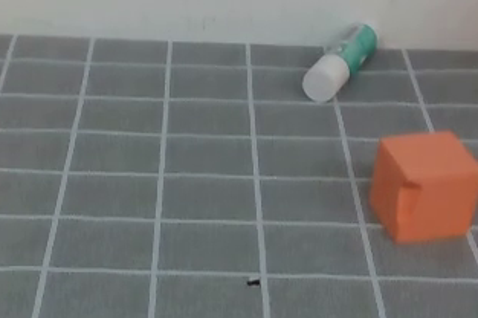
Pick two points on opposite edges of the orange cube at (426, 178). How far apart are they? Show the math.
True span: about 4.9 cm
Opposite edges: (423, 133), (430, 238)
Span in the image = sqrt((430 - 423)^2 + (238 - 133)^2) = 105 px
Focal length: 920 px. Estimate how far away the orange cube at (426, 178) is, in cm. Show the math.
Depth = focal length * true span / span in the image = 920 * 4.9 / 105 = 42.9 cm
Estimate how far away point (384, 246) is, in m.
0.430
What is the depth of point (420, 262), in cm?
42.1
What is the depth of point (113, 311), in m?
0.392
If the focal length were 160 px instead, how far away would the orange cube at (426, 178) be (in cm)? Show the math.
Depth = focal length * true span / span in the image = 160 * 4.9 / 105 = 7.5 cm
